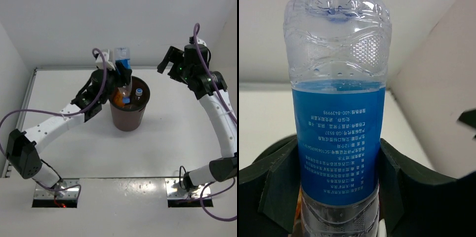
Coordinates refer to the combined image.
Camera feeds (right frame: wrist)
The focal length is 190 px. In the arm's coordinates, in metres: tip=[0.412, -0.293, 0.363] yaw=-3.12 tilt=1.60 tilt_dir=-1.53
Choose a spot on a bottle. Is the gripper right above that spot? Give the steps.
Bottle: at (338, 138)
Where the gripper would land: (339, 142)
Gap right in the picture ≈ -0.017 m
Gap up in the picture ≈ -0.026 m (as if seen from straight overhead; perspective puts the point's pixel above the landing spot)
Picture right, in the arm's axes = (cos(yaw), sin(yaw)) = (cos(-3.12), sin(-3.12)) = (-1.000, -0.022)
Picture up, in the arm's axes = (-sin(yaw), cos(yaw)) = (0.022, -1.000)
Move = gap right × picture right + gap up × picture up = -0.017 × (-1.000, -0.022) + (-0.026) × (0.022, -1.000) = (0.016, 0.026) m
Goal = tip + move = (0.412, -0.293) + (0.016, 0.026) = (0.428, -0.267) m
Length of the move = √(0.016² + 0.026²) = 0.031 m
Lined up (within 0.02 m)? 0.031 ≥ 0.02, so no
